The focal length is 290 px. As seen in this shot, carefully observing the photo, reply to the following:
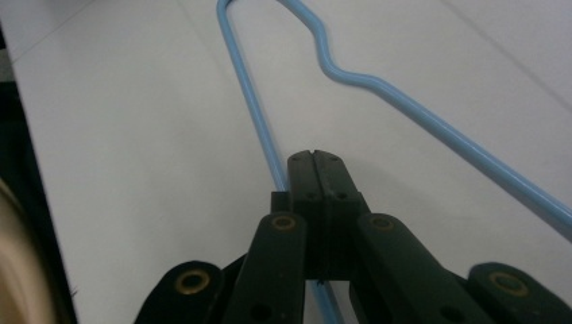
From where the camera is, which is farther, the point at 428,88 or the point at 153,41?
the point at 153,41

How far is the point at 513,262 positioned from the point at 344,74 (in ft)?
0.29

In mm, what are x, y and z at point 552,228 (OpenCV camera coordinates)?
(83, 21, 91)

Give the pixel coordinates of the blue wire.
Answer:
(248, 88)

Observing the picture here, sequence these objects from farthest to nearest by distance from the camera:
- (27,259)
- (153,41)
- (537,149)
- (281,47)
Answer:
(27,259)
(153,41)
(281,47)
(537,149)

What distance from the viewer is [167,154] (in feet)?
0.44

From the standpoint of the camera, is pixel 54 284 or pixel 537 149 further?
pixel 54 284

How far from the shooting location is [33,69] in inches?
6.78

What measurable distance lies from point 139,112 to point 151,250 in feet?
0.22

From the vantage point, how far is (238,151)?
4.93 inches

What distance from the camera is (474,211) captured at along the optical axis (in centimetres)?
9.7

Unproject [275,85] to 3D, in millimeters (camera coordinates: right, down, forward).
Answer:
(-4, -33, 128)

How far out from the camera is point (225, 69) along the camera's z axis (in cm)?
13.7

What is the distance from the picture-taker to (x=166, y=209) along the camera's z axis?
0.13m

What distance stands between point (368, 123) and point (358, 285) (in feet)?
0.21

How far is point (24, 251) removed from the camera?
18.8cm

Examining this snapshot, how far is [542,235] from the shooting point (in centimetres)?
9.1

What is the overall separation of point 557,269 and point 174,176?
14.0 centimetres
